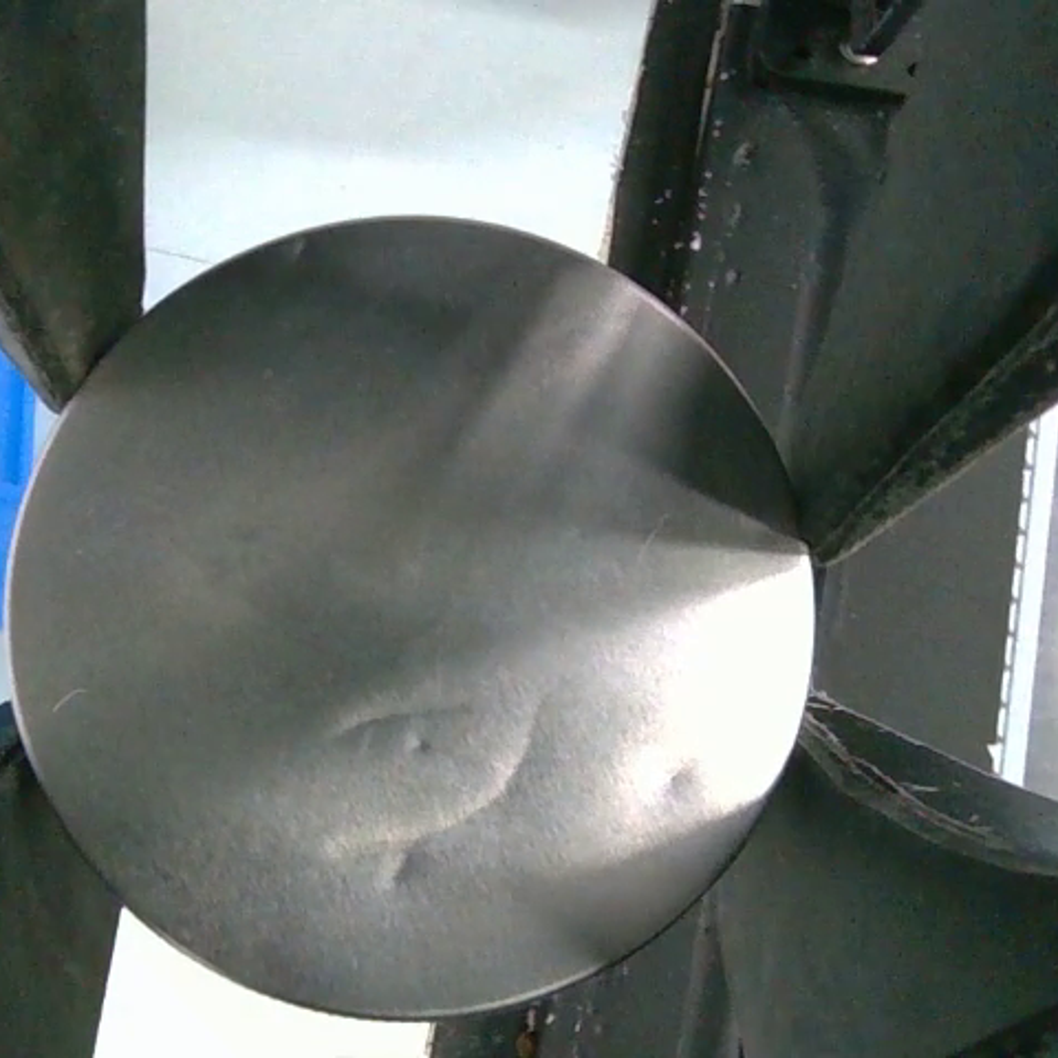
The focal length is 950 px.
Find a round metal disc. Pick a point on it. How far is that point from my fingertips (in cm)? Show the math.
Where the fingertips would meet: at (425, 644), depth ≈ 14.9 cm
Round metal disc: at (411, 600), depth ≈ 9.4 cm
Ahead = object depth - fingertip depth = 9.4 - 14.9 = -5.5 cm
Right of the fingertips ≈ -0.1 cm
Down from the fingertips ≈ -1.1 cm
Total distance = √(ahead² + right² + down²) = √((-5.5)² + (-0.1)² + (-1.1)²) = 5.6 cm
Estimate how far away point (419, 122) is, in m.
0.346
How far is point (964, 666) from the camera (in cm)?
29.2
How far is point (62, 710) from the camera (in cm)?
9.0
